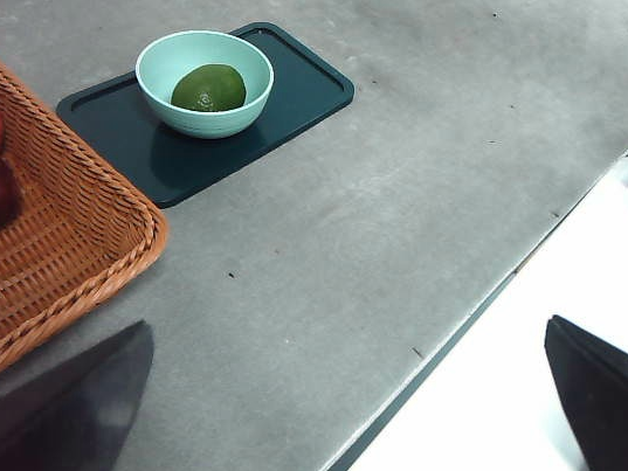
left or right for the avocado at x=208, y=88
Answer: left
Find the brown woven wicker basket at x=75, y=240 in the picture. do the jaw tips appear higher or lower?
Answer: lower
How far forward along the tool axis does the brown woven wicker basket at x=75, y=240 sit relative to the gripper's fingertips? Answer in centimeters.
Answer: roughly 26.8 centimeters
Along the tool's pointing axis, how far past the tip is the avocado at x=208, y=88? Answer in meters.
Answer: roughly 0.392 meters
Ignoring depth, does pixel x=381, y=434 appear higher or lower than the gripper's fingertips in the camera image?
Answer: lower
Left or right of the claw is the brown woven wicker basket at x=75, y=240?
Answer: left
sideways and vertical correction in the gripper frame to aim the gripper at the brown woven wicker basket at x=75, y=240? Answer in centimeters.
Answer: left by 21.2 centimeters, down by 9.7 centimeters
